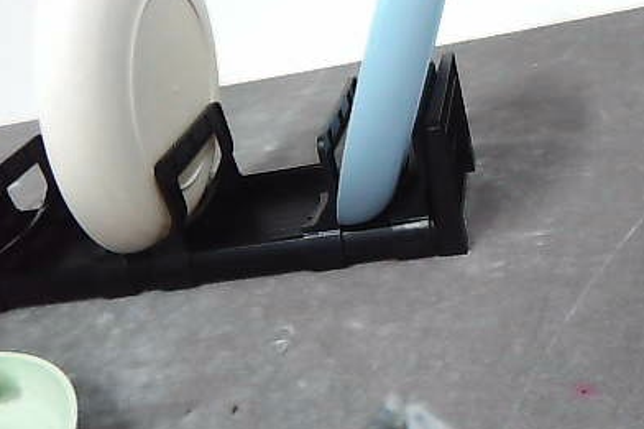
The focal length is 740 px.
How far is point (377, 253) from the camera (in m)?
0.425
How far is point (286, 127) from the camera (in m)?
0.652
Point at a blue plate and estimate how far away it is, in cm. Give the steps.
Location: (404, 25)
Endpoints: (367, 48), (428, 63)
Span in pixels = sqrt((428 - 367)^2 + (63 - 48)^2) = 63 px
Actual span: about 2.9 cm
Distance = focal length * actual span / span in pixels = 740 * 2.9 / 63 = 34.1 cm
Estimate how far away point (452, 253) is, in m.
0.415
